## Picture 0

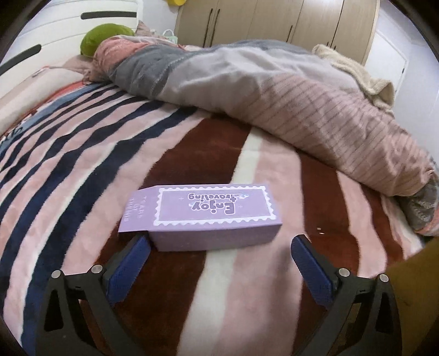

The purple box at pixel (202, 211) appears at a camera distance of 10.5 cm.
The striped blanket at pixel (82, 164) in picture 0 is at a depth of 14.7 cm.
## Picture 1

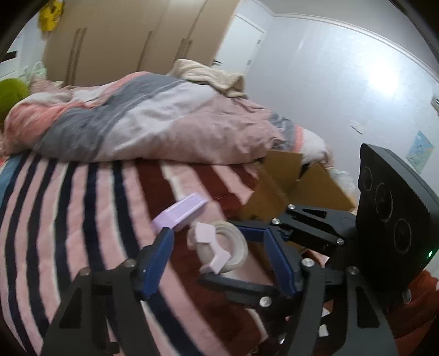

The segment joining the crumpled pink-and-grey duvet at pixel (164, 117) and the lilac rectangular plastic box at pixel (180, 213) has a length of 29.9 cm.
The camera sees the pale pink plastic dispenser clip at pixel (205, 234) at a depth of 11.6 cm.
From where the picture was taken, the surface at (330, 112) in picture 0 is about 19.5 cm away.
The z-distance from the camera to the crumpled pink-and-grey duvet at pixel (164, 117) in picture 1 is 44.3 cm.
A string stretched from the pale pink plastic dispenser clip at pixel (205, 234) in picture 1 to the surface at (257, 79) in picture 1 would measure 305.2 cm.
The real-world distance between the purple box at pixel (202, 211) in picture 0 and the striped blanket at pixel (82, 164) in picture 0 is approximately 15.8 cm.
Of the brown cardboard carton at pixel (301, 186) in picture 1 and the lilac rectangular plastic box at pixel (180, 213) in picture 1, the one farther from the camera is the brown cardboard carton.
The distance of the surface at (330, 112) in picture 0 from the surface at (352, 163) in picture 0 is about 8.9 cm.
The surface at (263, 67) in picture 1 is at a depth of 227.7 cm.
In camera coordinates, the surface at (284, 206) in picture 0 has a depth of 15.1 cm.
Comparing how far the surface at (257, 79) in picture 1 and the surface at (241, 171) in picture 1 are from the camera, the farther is the surface at (257, 79) in picture 1.
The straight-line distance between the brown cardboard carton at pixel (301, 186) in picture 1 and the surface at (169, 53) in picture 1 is 197.4 cm.
